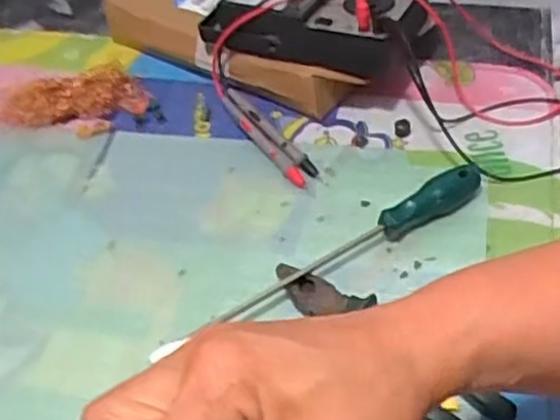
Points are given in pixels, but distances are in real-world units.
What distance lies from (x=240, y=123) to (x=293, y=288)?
195 millimetres

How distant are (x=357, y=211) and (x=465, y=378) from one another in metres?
0.34

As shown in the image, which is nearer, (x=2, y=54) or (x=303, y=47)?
(x=303, y=47)

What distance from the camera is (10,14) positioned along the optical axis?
34.66 inches

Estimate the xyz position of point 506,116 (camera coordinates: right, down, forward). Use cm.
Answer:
(20.7, -8.6, 67.4)

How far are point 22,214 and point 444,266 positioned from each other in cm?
35.4

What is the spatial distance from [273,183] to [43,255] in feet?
0.64

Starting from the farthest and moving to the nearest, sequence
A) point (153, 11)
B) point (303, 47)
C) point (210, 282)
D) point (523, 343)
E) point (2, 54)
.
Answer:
point (2, 54) → point (153, 11) → point (303, 47) → point (210, 282) → point (523, 343)

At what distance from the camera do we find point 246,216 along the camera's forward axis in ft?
2.05

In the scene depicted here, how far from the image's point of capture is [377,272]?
1.876 feet

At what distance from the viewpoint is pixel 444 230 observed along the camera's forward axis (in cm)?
59.3

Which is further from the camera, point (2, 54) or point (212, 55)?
point (2, 54)

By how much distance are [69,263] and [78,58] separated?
0.28 metres

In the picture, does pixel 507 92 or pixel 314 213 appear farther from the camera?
pixel 507 92

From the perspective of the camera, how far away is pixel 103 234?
2.070 feet

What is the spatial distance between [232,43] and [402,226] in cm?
24.0

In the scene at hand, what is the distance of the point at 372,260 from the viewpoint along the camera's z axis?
1.896 ft

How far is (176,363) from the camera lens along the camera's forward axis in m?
0.28

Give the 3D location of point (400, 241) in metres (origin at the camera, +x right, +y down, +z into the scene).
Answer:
(0.095, 0.025, 0.590)

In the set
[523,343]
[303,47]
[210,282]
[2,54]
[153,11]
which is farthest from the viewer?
[2,54]

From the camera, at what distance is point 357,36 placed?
0.63m

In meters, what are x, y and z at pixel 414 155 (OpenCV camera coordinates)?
(0.119, -0.048, 0.660)

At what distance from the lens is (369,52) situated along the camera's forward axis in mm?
638
